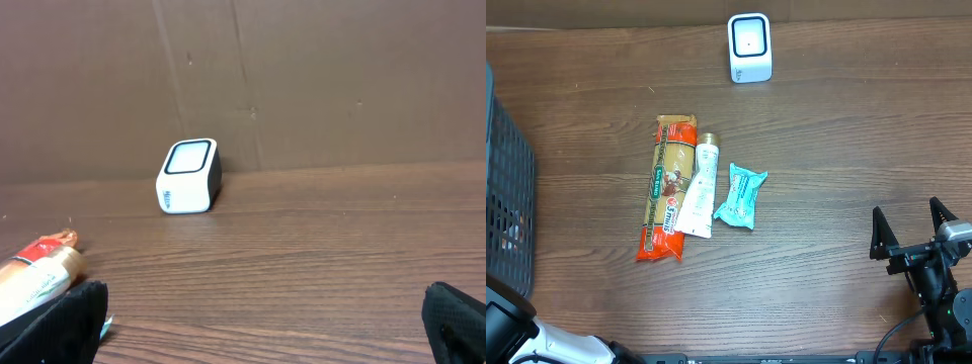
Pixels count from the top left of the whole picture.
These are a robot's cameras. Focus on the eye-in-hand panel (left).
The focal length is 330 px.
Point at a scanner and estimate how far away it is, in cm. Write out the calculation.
Position in the image: (190, 177)
Edge pixels: (158, 176), (221, 176)
Size in pixels = 221 - 158 = 63 px
Physical size ≈ 10.6 cm
Distance = focal length * physical size / size in pixels = 330 * 10.6 / 63 = 55.5 cm
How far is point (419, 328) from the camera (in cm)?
28.7
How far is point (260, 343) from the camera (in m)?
0.298
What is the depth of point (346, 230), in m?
0.435
